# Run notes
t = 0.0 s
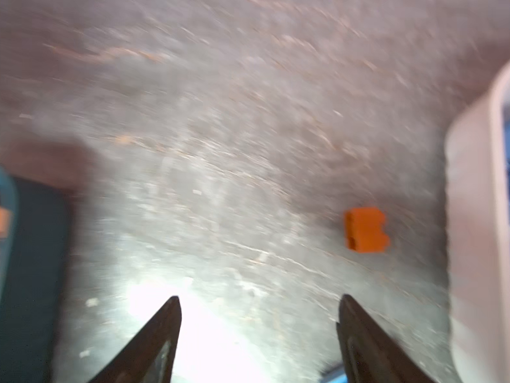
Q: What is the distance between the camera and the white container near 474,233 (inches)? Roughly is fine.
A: In this image, the depth of the white container near 474,233 is roughly 6 inches.
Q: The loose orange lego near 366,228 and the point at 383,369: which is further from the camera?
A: Between the loose orange lego near 366,228 and the point at 383,369, the more distant from the lens is the loose orange lego near 366,228.
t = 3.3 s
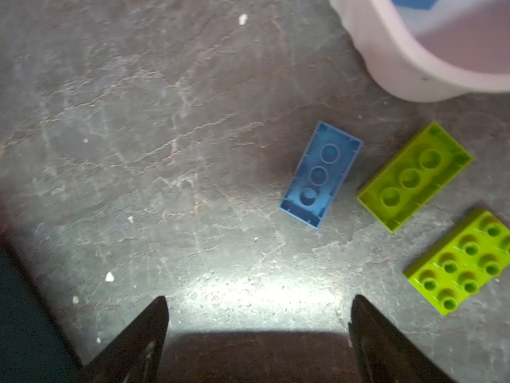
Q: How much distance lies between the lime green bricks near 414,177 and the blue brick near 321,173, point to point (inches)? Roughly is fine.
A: The real-world distance between the lime green bricks near 414,177 and the blue brick near 321,173 is approximately 2 inches.
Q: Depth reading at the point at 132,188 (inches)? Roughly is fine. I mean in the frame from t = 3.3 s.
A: The estimated depth of the point at 132,188 from the camera is 8 inches.
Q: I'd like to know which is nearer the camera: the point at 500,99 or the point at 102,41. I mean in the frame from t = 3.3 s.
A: Of the point at 500,99 and the point at 102,41, the lower depth value goes to the point at 500,99.
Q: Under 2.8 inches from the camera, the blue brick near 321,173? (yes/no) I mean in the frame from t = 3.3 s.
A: No
